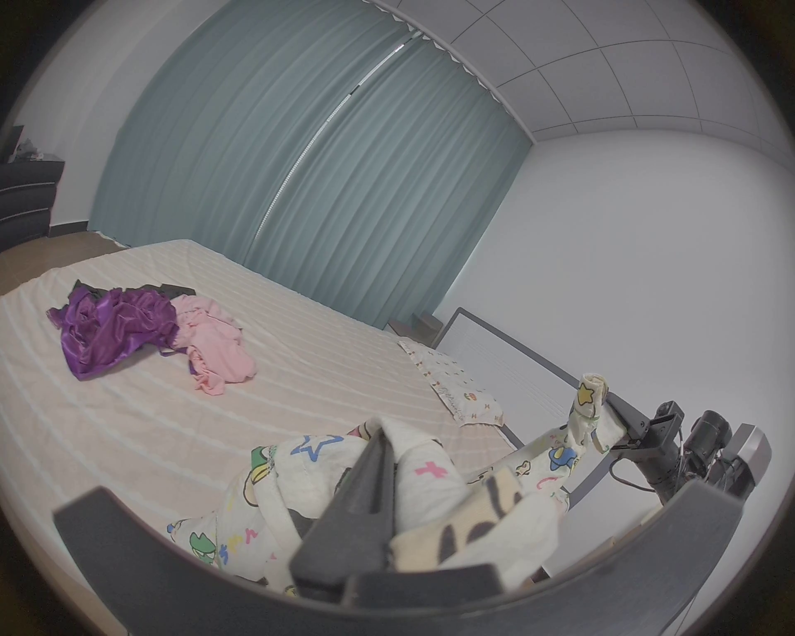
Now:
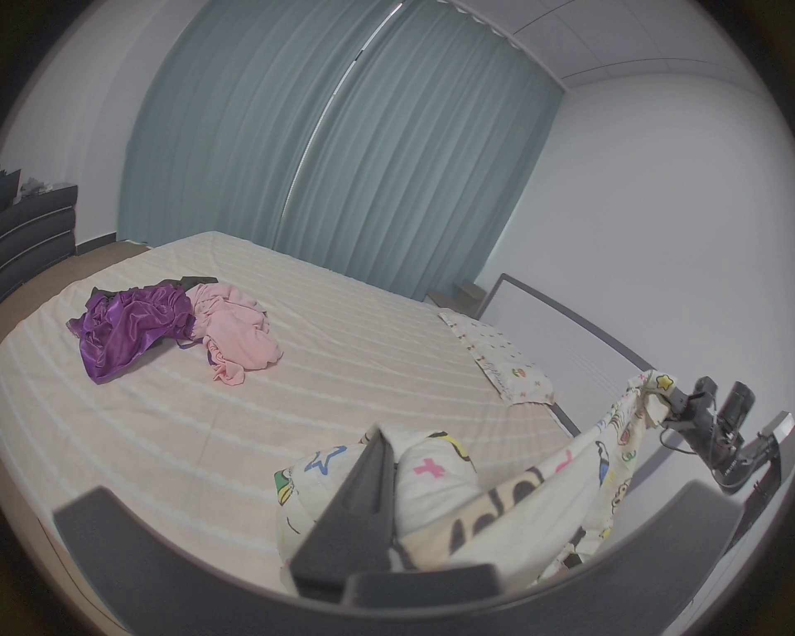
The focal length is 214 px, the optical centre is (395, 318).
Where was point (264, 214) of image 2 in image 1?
[240, 229]
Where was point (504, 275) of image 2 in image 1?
[460, 309]
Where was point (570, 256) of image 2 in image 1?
[520, 294]
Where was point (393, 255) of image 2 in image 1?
[359, 283]
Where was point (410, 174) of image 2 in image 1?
[383, 210]
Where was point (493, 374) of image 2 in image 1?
[447, 398]
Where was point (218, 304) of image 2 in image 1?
[201, 317]
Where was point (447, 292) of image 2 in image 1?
[407, 322]
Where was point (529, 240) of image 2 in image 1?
[485, 279]
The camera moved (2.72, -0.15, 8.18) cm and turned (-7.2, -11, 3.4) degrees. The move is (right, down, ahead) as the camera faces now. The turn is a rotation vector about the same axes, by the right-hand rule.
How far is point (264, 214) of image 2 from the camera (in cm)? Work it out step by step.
Match in image 1: (240, 229)
Lens distortion: too large to triangulate
Depth ≈ 125.3 cm
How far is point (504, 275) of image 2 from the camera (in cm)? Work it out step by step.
Match in image 1: (460, 309)
Lens distortion: too large to triangulate
Depth ≈ 149.5 cm
